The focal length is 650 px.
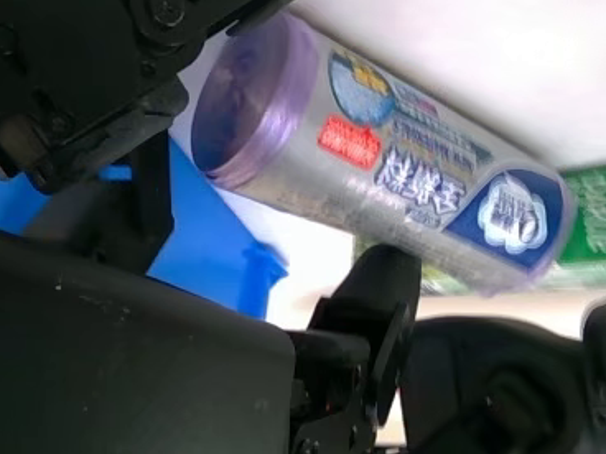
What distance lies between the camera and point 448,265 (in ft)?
0.617

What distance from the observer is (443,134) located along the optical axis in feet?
0.569

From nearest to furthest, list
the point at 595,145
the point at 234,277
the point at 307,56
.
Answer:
the point at 307,56 → the point at 595,145 → the point at 234,277

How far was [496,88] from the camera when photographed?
7.28 inches

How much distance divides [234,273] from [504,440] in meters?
0.141

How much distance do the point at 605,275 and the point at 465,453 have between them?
0.084 m

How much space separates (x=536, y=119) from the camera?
7.71 inches

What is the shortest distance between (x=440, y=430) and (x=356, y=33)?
0.516 ft

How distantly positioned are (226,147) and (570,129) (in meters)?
0.108

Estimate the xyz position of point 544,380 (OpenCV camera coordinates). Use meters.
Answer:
(0.087, 0.055, 0.249)

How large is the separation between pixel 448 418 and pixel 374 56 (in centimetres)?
14.9

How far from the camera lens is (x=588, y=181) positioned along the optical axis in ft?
0.698

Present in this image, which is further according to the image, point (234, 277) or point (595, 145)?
point (234, 277)

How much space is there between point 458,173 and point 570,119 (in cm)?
4.5

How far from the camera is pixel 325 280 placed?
1.261 feet

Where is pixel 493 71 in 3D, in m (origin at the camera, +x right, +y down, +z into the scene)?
(0.052, -0.043, 0.179)

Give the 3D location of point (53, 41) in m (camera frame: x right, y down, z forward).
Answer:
(-0.031, -0.023, 0.077)

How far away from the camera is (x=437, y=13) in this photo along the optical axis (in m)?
0.161

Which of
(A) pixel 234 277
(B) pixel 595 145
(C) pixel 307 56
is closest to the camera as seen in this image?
(C) pixel 307 56

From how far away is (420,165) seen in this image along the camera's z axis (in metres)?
0.168

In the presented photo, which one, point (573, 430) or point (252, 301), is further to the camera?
point (252, 301)

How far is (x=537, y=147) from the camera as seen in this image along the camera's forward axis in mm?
210
